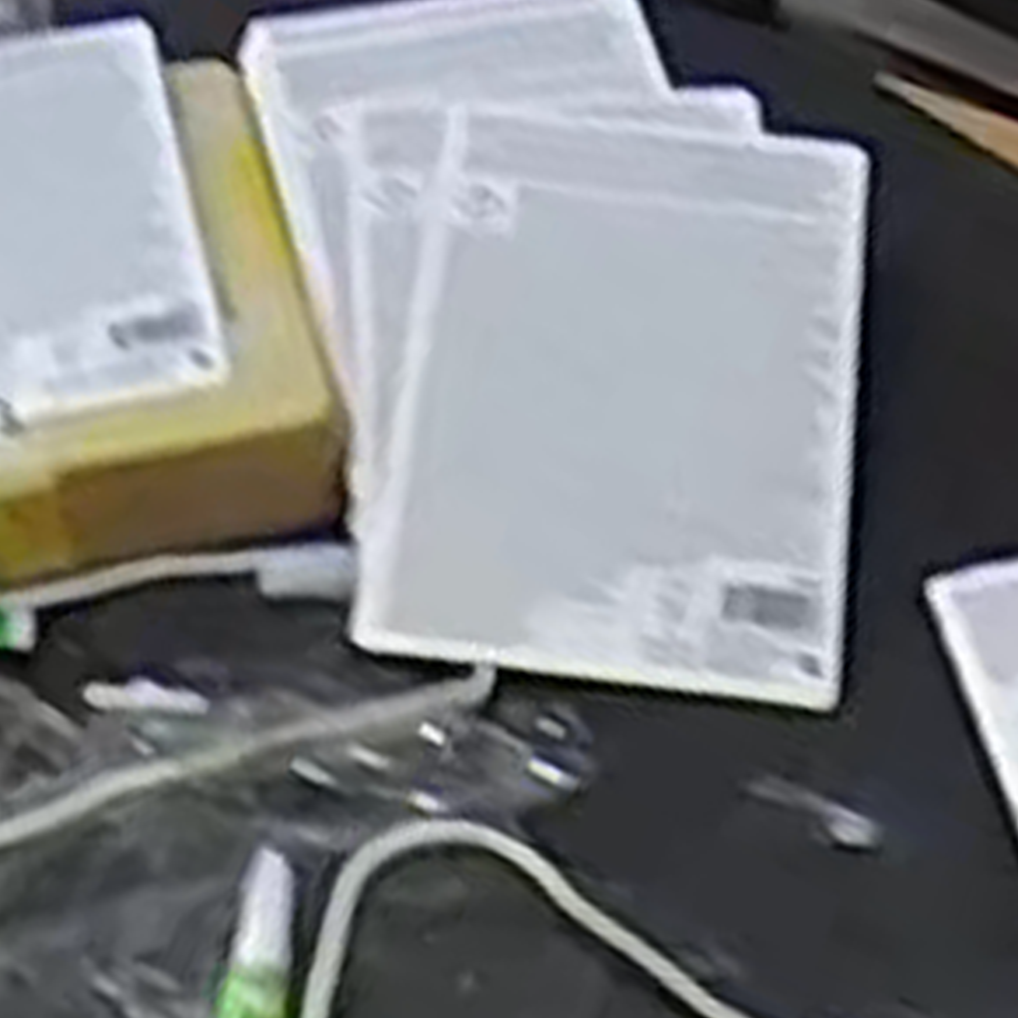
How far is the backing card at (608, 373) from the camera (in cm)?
68.0
